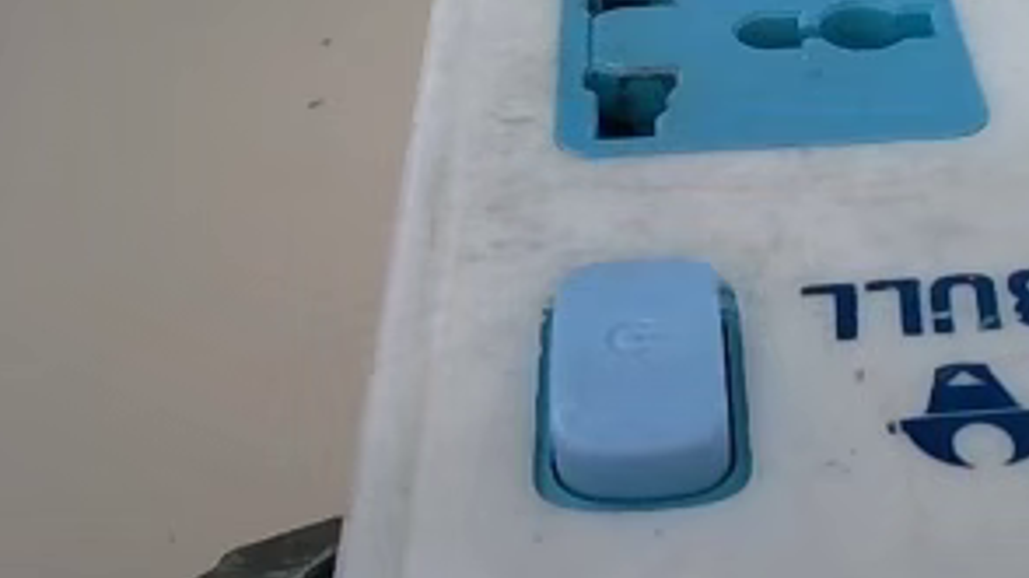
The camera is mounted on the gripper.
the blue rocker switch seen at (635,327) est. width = 1 cm
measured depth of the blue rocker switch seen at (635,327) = 8 cm
